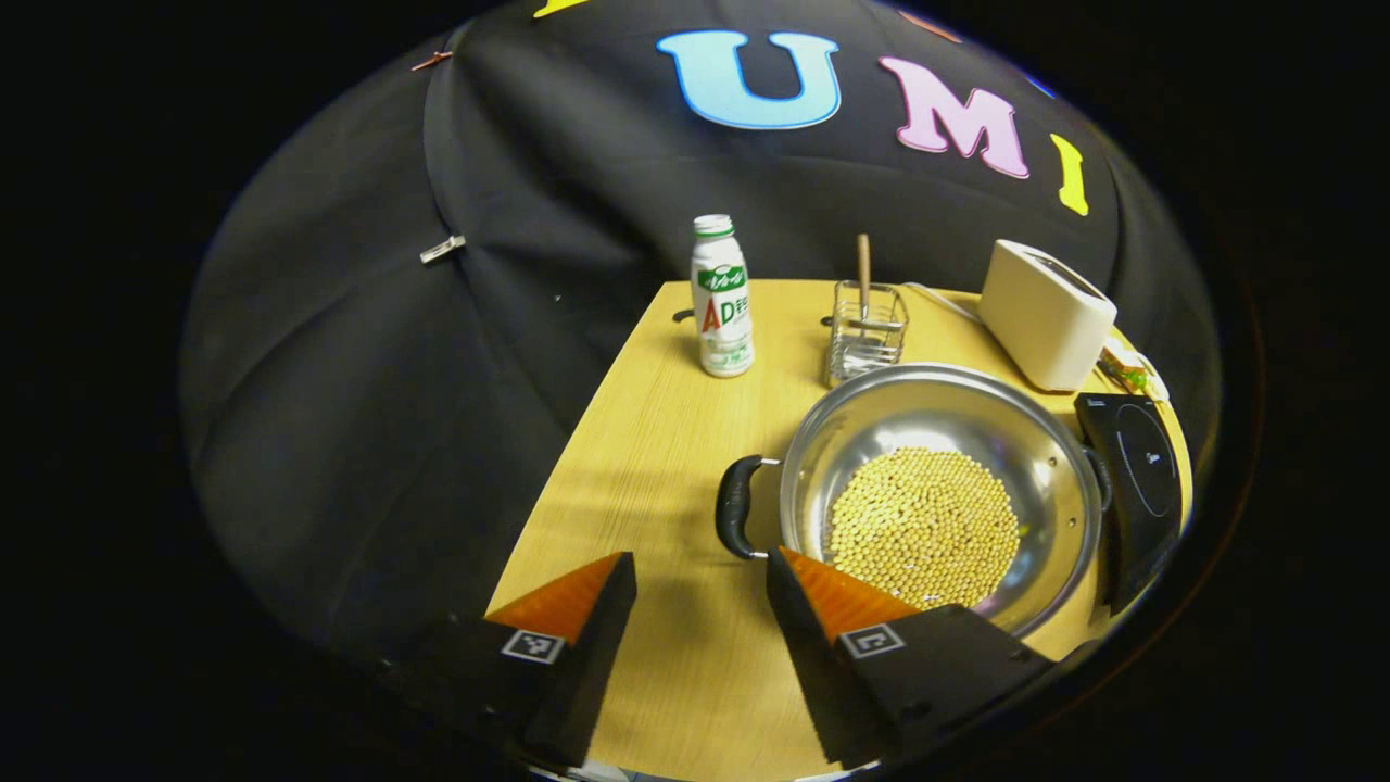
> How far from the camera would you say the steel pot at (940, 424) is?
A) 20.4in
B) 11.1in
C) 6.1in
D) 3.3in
B)
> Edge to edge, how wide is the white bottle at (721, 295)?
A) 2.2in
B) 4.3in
A)
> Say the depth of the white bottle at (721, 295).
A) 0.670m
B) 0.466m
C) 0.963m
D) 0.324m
D)
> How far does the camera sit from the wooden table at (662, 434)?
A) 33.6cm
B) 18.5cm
A)
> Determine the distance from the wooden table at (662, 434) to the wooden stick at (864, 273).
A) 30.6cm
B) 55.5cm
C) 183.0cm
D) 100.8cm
A)
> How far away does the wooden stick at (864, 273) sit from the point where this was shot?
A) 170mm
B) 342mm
B)
